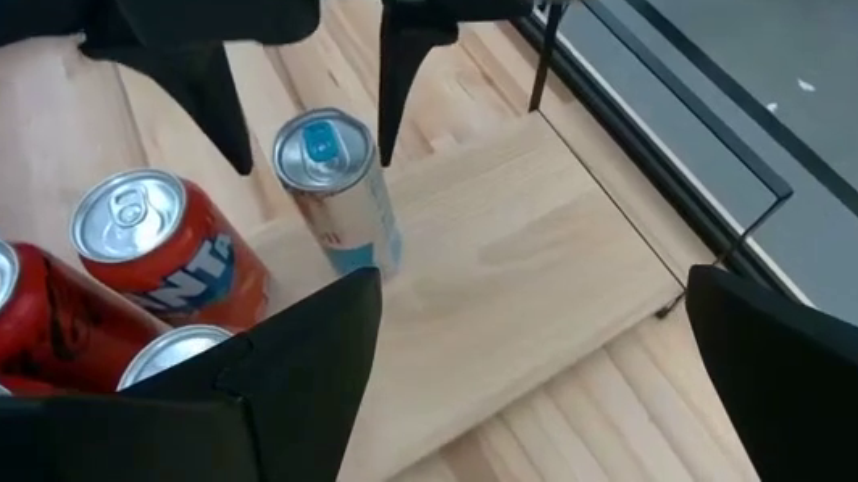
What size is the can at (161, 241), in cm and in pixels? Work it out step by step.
Real size: about 12.2 cm
Edges: (86, 195), (265, 305)
Size in pixels = sqrt((265 - 86)^2 + (305 - 195)^2) = 210 px
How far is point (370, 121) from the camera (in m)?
0.51
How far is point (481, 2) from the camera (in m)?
0.19
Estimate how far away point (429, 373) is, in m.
0.34
